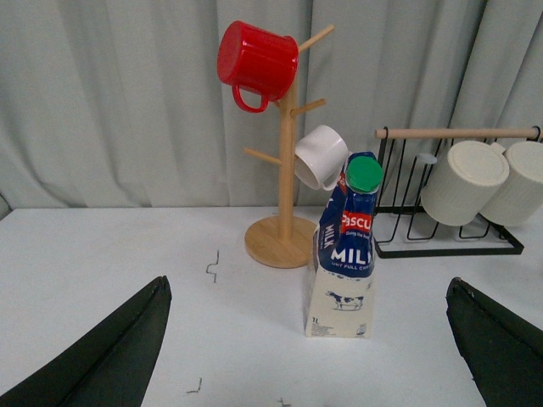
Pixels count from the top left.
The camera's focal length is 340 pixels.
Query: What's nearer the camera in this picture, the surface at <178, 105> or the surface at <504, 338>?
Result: The surface at <504, 338>.
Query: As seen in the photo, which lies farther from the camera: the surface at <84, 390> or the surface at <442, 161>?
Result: The surface at <442, 161>.
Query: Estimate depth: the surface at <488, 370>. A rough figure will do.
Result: Roughly 0.08 m.
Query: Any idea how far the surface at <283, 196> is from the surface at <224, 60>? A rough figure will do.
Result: Roughly 0.19 m.
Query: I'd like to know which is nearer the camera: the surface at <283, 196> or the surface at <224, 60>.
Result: The surface at <224, 60>.
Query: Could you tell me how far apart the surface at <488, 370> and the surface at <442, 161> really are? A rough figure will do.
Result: Roughly 0.41 m.
